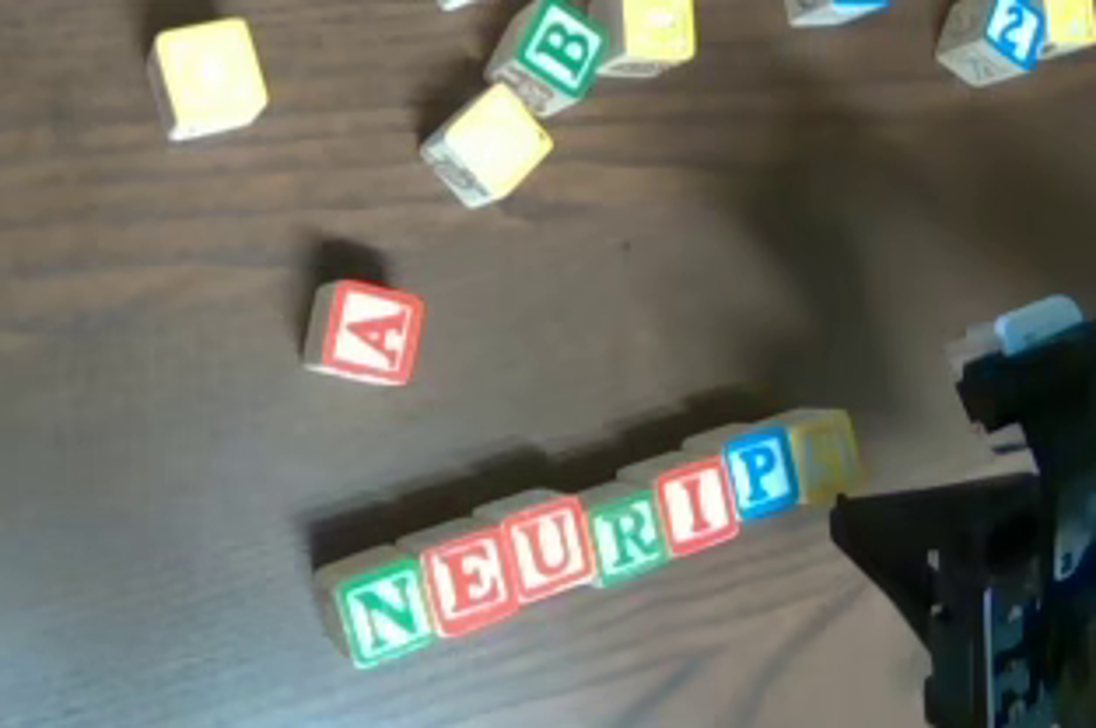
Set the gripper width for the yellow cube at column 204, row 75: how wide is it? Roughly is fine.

32 mm

